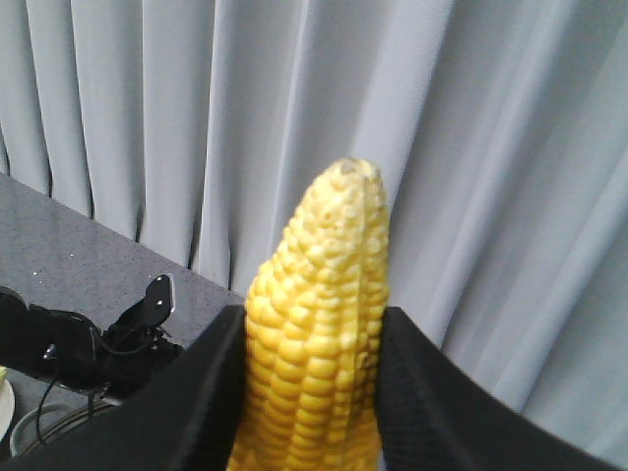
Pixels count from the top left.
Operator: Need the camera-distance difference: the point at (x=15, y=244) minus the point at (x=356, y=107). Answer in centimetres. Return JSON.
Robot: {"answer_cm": 32.4}
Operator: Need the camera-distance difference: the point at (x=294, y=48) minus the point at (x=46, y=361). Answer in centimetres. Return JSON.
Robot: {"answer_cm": 17.5}
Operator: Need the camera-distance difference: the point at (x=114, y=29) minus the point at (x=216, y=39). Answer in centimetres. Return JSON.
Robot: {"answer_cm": 10.2}
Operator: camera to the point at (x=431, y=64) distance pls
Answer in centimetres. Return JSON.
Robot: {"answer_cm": 49.6}
